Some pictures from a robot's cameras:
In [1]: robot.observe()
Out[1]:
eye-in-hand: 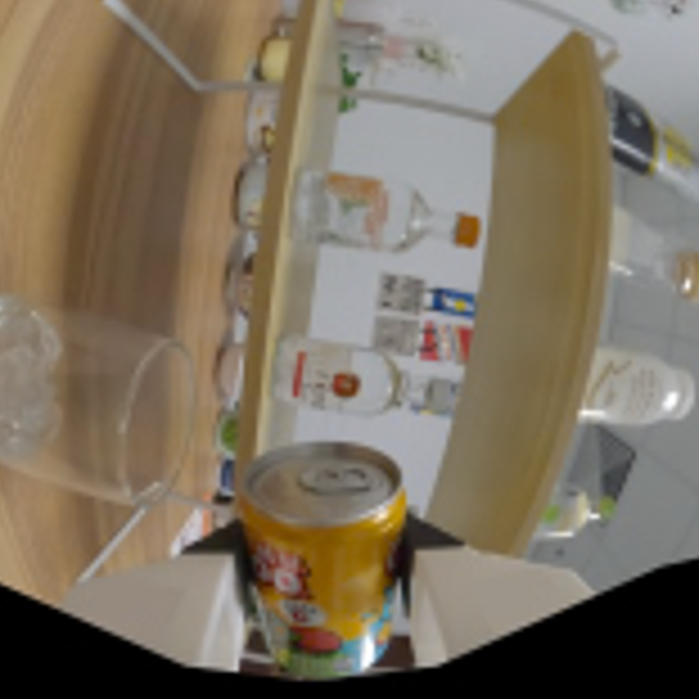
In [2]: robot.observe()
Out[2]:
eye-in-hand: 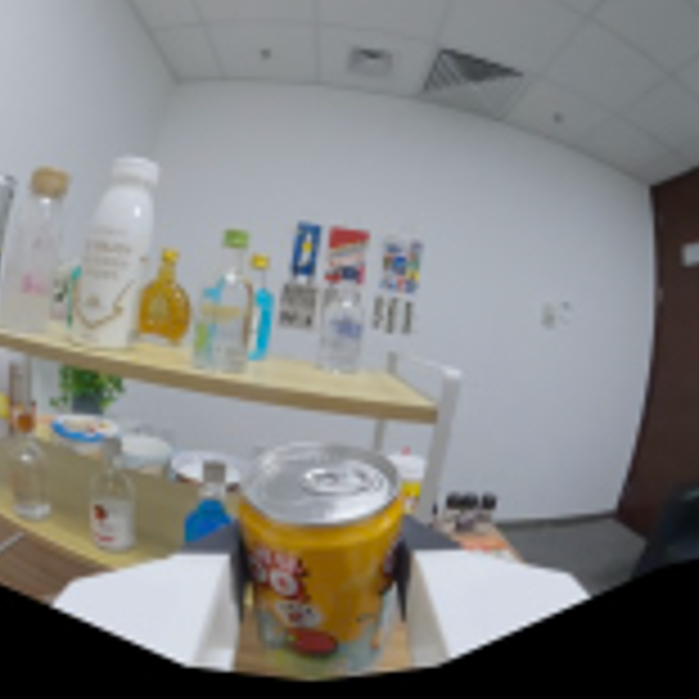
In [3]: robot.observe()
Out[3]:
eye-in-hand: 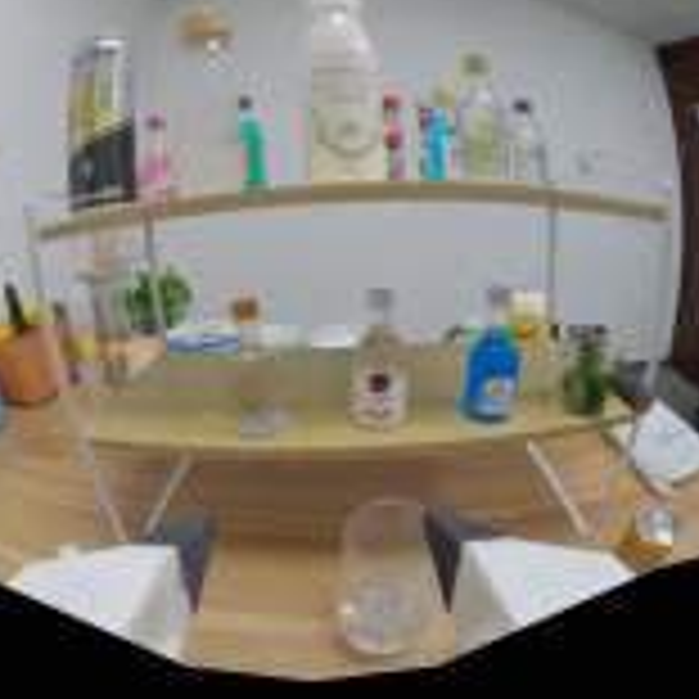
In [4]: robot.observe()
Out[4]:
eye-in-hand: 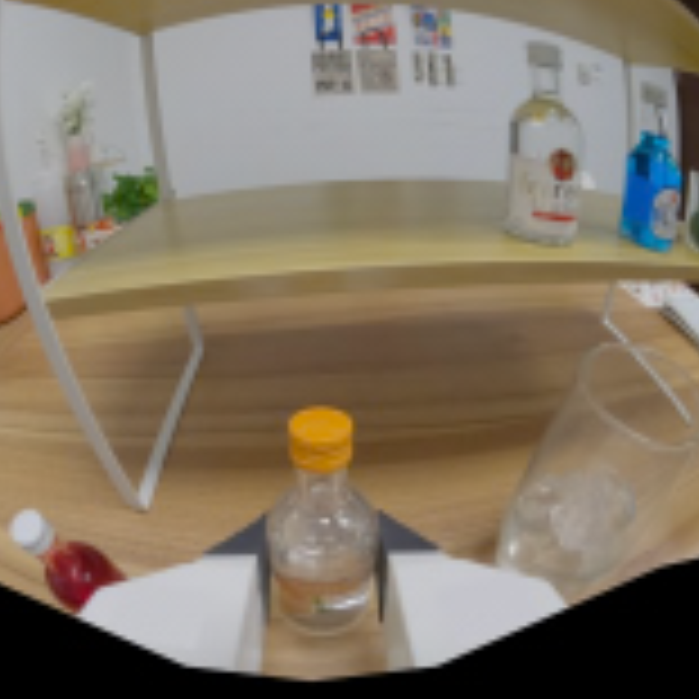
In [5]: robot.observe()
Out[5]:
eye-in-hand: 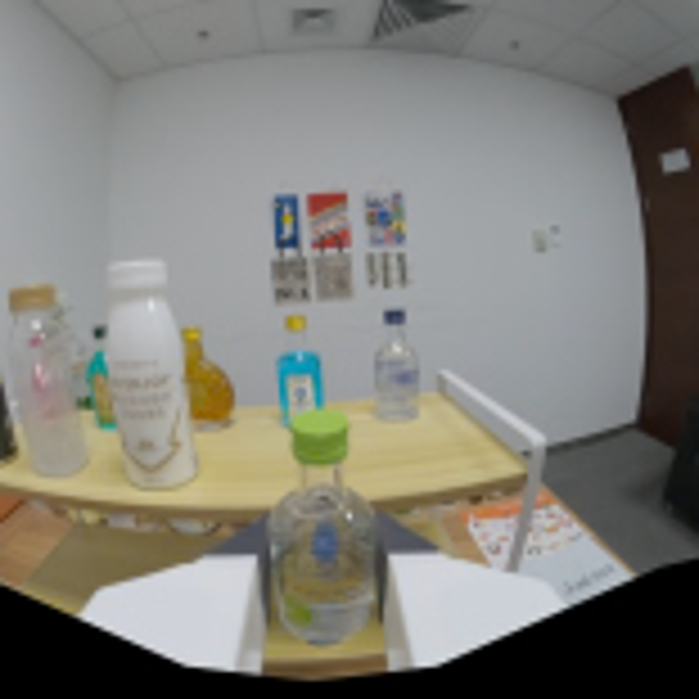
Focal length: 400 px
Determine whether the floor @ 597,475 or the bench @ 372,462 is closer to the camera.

the bench

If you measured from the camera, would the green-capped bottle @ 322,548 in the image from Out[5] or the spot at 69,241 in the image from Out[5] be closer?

the green-capped bottle @ 322,548 in the image from Out[5]

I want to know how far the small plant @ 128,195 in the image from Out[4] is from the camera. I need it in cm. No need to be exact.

~109 cm

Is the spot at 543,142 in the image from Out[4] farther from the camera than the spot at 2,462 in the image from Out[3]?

no

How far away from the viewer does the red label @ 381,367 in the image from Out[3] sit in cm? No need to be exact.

~26 cm

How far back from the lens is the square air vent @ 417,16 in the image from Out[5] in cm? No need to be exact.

~143 cm

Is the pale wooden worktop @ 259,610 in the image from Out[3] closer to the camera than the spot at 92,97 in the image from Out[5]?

yes

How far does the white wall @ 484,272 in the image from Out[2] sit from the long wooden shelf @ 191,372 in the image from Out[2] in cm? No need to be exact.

~212 cm

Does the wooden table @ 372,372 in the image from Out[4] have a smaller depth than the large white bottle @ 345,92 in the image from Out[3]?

no

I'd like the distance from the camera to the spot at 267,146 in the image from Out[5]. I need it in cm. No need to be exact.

~185 cm

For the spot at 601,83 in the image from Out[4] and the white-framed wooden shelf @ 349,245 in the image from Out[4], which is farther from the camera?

the spot at 601,83 in the image from Out[4]

